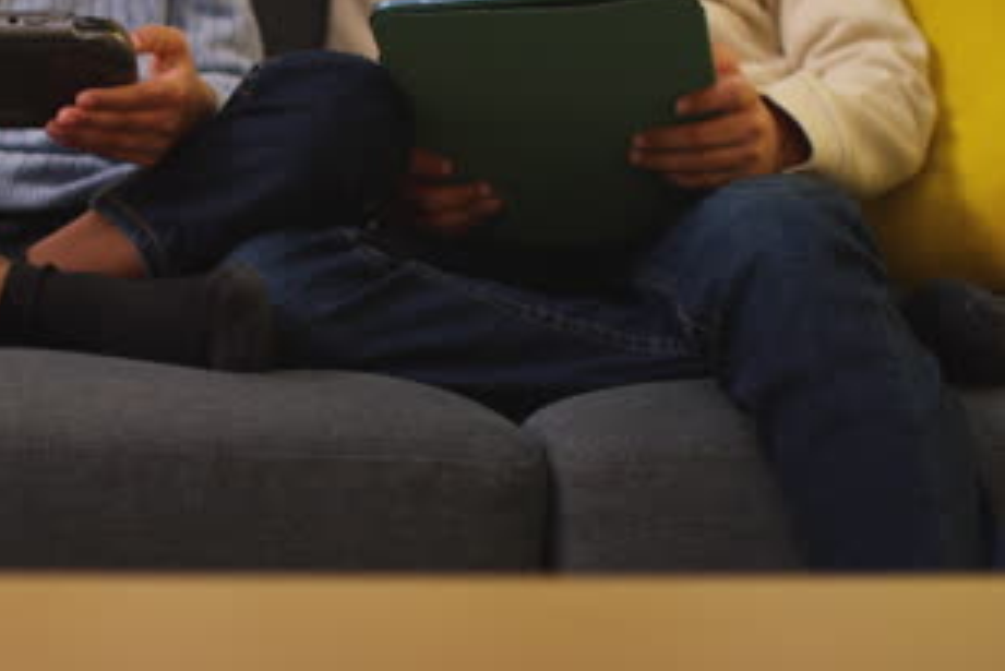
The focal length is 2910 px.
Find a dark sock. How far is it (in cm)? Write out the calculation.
Location: (142, 315)
Edge pixels: (1, 302), (270, 325)
Span in the image = sqrt((270 - 1)**2 + (325 - 302)**2) = 270 px
Real span ~ 15.6 cm
Depth = focal length * real span / span in the image = 2910 * 15.6 / 270 = 168.1 cm
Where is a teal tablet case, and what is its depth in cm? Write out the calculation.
Location: (551, 99)
Edge pixels: (378, 44), (672, 122)
Span in the image = sqrt((672 - 378)**2 + (122 - 44)**2) = 304 px
Real span ~ 17.8 cm
Depth = focal length * real span / span in the image = 2910 * 17.8 / 304 = 170.4 cm
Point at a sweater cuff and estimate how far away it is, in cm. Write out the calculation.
Location: (810, 122)
Edge pixels: (790, 76), (836, 175)
Span in the image = sqrt((836 - 790)**2 + (175 - 76)**2) = 109 px
Real span ~ 6.9 cm
Depth = focal length * real span / span in the image = 2910 * 6.9 / 109 = 184.2 cm
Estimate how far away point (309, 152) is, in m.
1.741
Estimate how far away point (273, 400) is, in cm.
158.6
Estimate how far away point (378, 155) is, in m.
1.748
